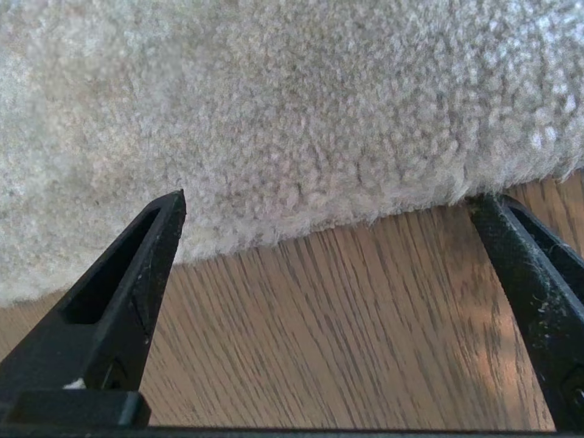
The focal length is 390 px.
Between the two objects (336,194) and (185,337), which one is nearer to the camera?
(336,194)

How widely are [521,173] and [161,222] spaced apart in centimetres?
9.6

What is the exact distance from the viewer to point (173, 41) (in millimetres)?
134

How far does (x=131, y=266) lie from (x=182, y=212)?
30 mm

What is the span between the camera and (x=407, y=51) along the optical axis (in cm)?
10.7

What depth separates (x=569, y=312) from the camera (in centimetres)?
7.2

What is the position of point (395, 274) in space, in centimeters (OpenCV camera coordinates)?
(3.5, 1.9, 13.1)

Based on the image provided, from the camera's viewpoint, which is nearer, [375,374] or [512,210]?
[512,210]

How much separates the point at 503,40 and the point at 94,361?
0.376 ft

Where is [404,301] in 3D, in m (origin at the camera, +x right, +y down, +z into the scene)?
(0.038, 0.028, 0.133)

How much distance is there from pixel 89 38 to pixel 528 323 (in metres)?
0.168

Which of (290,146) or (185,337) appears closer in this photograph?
(290,146)

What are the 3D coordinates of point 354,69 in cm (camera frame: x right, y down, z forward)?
(1.9, -4.4, 11.5)

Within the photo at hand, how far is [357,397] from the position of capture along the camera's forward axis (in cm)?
15.2

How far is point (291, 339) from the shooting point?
0.511 feet

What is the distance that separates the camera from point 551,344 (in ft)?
0.255

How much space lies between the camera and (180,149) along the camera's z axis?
14.4cm

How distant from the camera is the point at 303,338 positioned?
15.3 centimetres

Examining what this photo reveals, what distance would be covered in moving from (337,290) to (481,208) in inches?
2.23

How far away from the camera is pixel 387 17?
0.354ft

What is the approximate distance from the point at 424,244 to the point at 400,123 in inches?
1.54
